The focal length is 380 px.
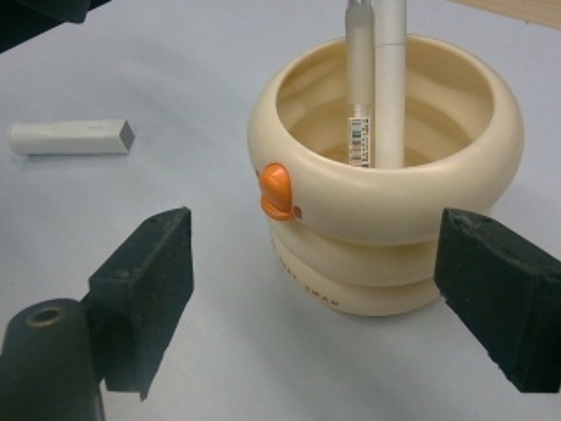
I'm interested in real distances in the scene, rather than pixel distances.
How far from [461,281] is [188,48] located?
0.352m

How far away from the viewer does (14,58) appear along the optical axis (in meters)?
0.389

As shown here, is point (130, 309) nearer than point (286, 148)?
Yes

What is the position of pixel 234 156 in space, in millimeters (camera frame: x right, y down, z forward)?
(-33, -38, 269)

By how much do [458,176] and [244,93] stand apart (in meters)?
0.229

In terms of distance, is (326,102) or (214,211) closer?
(326,102)

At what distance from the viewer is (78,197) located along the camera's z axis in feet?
0.866

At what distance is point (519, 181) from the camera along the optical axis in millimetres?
227

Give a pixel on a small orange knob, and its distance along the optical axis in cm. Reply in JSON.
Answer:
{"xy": [277, 190], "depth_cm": 12.9}

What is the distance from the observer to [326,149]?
205 mm

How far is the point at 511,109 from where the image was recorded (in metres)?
0.128

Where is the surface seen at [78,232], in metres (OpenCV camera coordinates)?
(-0.131, 0.014, 0.245)

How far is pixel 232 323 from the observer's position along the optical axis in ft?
0.644

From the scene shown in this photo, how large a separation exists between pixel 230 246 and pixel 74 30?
0.346 m

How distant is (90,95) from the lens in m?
0.335

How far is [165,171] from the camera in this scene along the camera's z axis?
0.269 meters

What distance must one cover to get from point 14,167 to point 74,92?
9.2 centimetres

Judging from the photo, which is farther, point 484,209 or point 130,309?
point 484,209

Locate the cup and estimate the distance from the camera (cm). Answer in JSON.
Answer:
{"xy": [398, 202], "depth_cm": 11.6}
